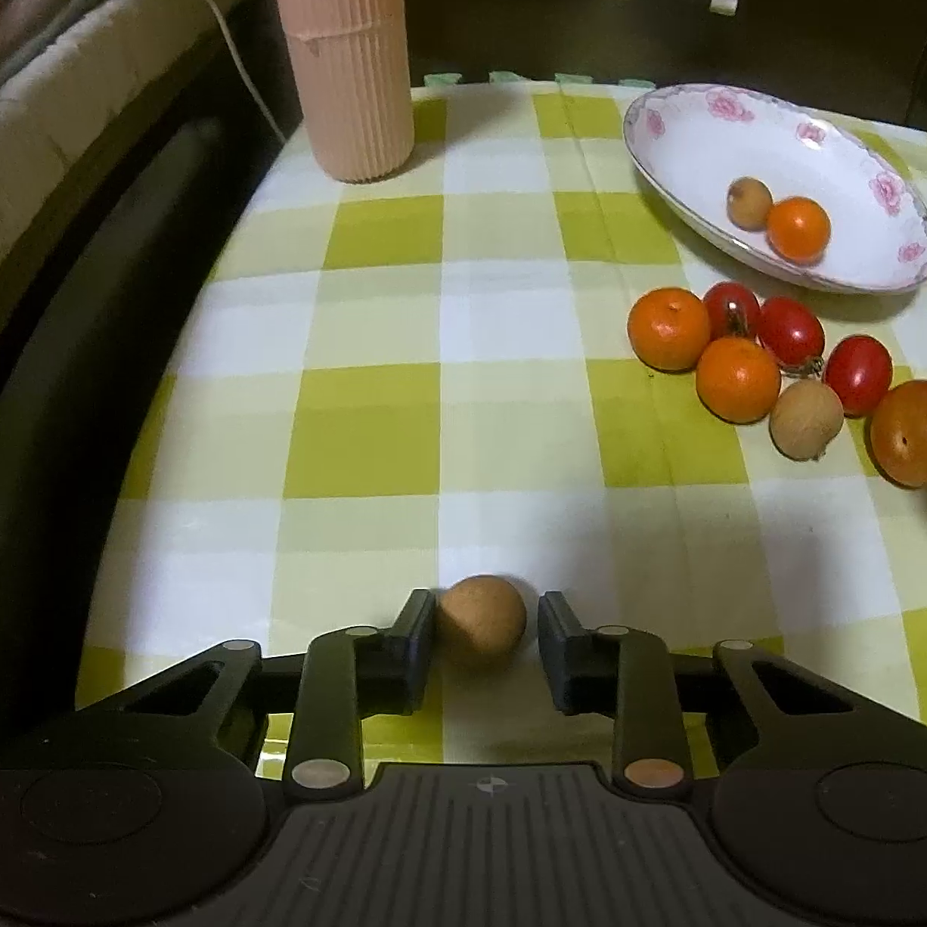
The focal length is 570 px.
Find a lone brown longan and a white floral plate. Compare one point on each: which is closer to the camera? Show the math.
Lone brown longan: at (482, 621), depth ≈ 14.3 cm
White floral plate: at (863, 162), depth ≈ 24.9 cm
Comparison: 14.3 < 24.9
Answer: lone brown longan
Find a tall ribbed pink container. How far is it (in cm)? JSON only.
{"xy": [353, 72], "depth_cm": 20.6}
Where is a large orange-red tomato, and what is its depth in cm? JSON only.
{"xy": [918, 432], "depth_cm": 16.5}
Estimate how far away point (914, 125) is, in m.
0.300
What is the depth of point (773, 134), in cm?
27.3
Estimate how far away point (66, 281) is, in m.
0.169
